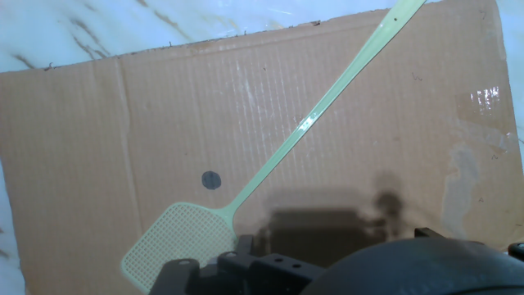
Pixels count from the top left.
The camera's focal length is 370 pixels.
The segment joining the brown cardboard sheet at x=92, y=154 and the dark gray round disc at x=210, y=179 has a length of 137 mm.
